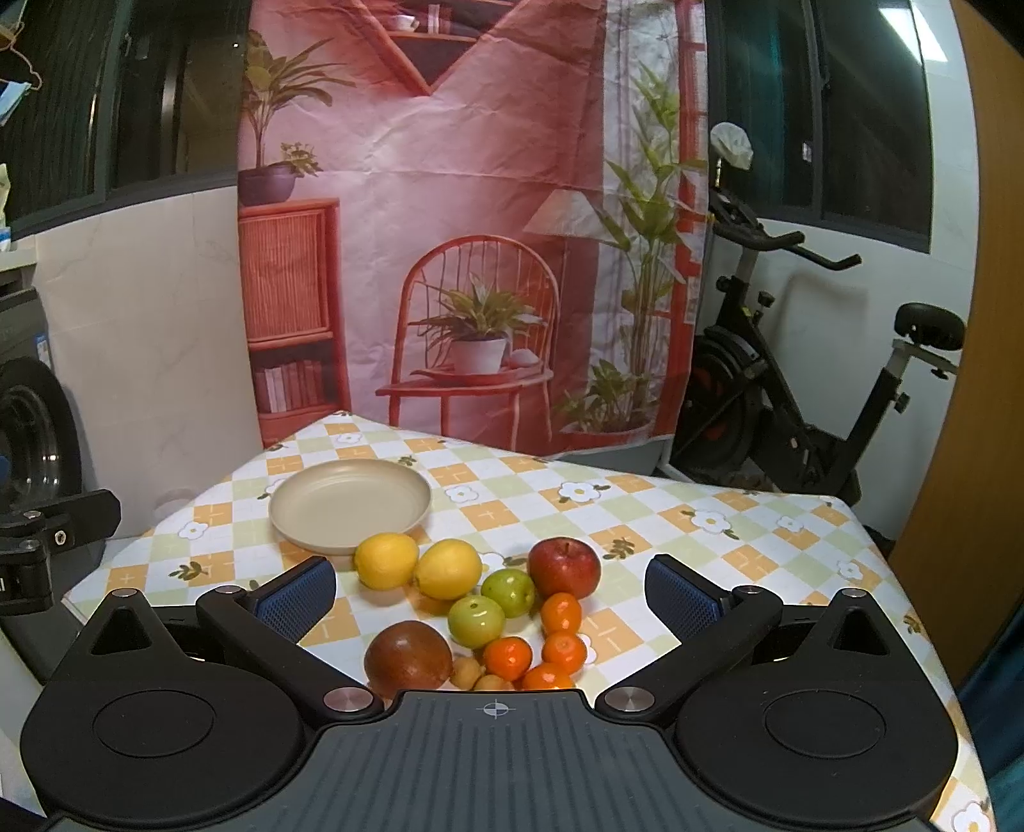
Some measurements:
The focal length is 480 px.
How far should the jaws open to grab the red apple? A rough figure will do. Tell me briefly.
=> About 66mm.
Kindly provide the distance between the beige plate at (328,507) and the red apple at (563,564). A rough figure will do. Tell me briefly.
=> Straight line: 304mm.
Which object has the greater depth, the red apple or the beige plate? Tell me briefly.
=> The beige plate is deeper.
